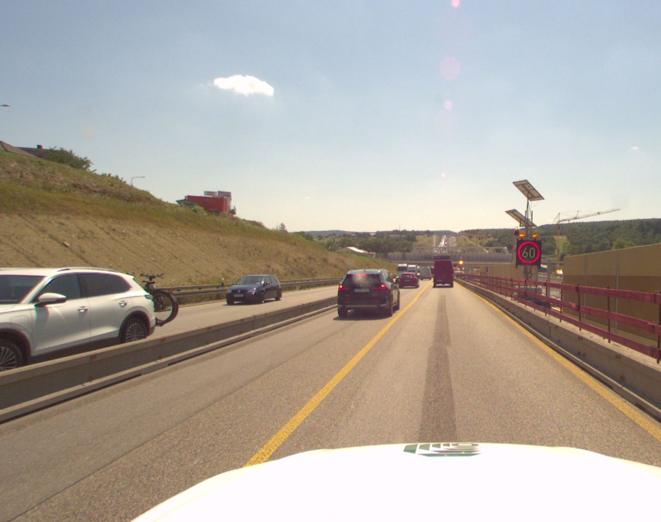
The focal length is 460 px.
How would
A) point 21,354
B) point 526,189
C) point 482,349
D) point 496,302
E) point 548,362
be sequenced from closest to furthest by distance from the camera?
point 548,362
point 21,354
point 482,349
point 496,302
point 526,189

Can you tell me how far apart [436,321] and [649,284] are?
9.85 m

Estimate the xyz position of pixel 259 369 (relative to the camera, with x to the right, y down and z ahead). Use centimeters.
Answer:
(-101, 169, 765)

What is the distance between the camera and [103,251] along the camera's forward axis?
31197mm

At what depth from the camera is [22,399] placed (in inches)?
235

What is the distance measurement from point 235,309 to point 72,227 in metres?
16.0

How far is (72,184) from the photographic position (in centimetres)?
5036

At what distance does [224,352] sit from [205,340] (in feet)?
1.90

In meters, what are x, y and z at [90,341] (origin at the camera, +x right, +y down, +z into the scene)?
(-3.74, 1.31, 8.63)

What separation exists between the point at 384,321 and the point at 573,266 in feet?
61.2

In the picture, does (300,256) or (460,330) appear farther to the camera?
(300,256)

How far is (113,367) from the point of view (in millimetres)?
7318

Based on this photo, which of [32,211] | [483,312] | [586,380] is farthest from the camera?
[32,211]

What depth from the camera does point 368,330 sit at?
468 inches

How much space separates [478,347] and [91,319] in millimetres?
6730

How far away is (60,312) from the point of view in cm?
807

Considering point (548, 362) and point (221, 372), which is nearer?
point (548, 362)

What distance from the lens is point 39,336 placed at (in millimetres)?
7623

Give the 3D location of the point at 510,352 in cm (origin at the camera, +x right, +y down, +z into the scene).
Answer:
(334, 167, 796)

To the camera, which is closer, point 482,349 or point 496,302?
point 482,349

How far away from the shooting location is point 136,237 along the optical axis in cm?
3701

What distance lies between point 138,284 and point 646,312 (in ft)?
57.6

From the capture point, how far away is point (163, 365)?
27.2 feet
